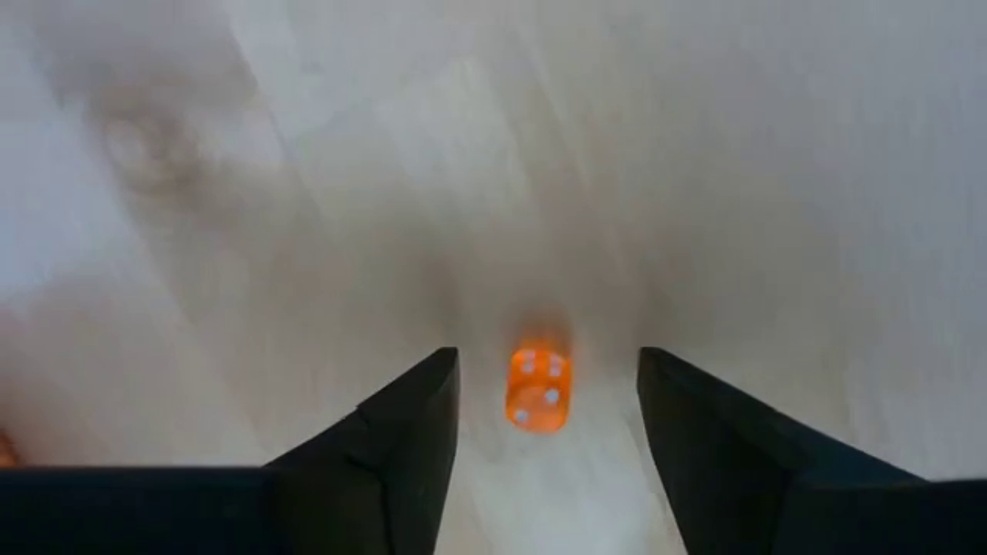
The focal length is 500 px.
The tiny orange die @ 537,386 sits 6 mm from the gripper's fingertips.
